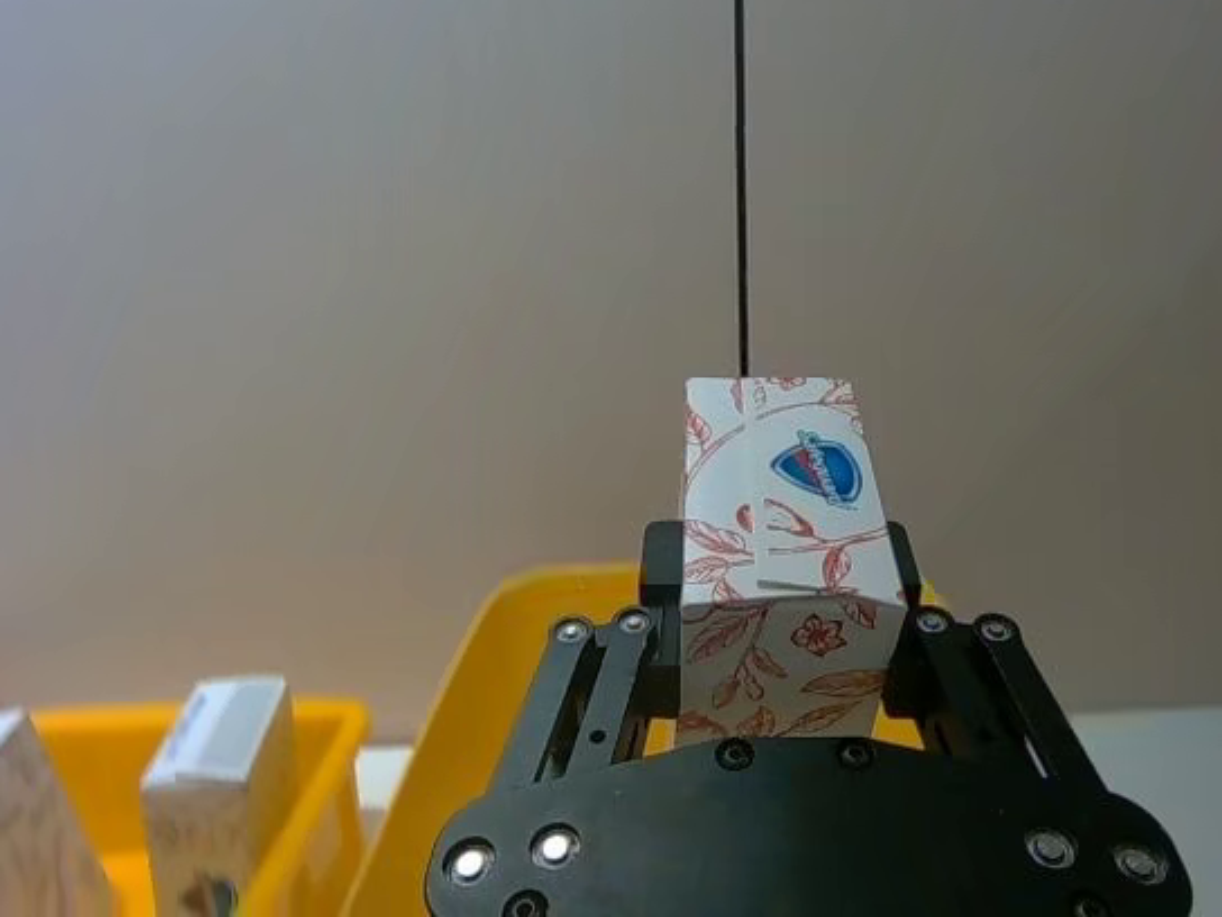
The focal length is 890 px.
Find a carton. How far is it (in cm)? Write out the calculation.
Pixel: (791, 603)
Opposite edges: (684, 558), (895, 564)
Apparent size = sqrt((895 - 684)^2 + (564 - 558)^2) = 211 px
True size ≈ 3.4 cm
Depth = focal length * true size / apparent size = 890 * 3.4 / 211 = 14.3 cm
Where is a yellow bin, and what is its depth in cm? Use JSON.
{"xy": [102, 749], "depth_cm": 38.7}
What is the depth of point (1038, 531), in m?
0.460
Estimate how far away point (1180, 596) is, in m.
0.472
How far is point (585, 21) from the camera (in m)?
0.385
